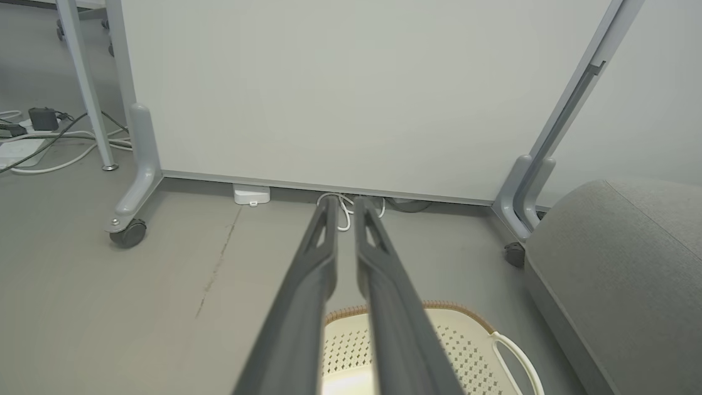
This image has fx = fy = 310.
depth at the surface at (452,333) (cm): 50.5
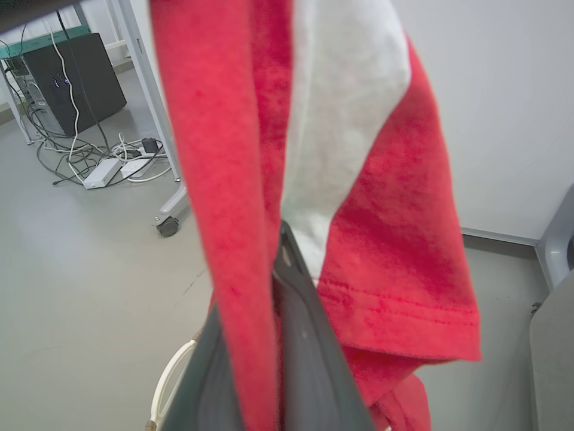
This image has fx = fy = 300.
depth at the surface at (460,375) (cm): 53.4
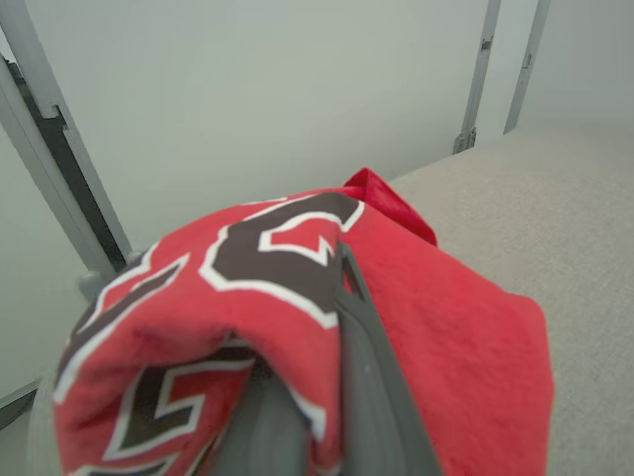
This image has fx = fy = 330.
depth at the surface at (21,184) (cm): 44.6
